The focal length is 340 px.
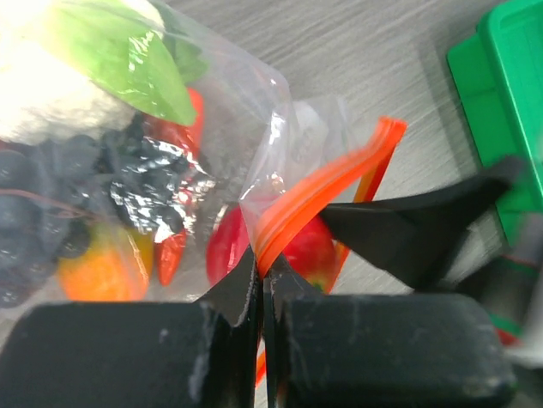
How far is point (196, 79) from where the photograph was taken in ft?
0.821

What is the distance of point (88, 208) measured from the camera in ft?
0.664

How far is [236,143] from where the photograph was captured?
0.264m

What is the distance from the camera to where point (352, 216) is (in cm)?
19.5

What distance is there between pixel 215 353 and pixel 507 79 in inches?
13.10

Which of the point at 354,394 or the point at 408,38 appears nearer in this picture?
the point at 354,394

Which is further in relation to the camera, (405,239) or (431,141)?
(431,141)

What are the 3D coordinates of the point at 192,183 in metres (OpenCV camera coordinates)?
(-0.057, -0.015, 0.244)

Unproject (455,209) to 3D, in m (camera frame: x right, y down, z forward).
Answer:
(0.085, 0.002, 0.153)

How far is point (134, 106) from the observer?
0.207m

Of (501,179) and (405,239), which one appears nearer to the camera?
(501,179)

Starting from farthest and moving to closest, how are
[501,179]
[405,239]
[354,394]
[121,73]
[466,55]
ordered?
[466,55], [121,73], [405,239], [501,179], [354,394]

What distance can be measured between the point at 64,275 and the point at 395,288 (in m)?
0.278

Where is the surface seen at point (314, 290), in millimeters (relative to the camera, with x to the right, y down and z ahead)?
(12, 24, 92)

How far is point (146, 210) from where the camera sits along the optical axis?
0.734ft

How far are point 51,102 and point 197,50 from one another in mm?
110

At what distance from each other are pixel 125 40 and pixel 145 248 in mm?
133

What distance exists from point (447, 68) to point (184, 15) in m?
0.253

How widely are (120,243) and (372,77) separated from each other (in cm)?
25.5

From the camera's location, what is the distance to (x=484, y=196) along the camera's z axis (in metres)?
0.142

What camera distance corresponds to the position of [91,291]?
0.214 m

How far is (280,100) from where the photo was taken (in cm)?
28.1

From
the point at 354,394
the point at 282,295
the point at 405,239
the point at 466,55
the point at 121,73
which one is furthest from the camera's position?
the point at 466,55
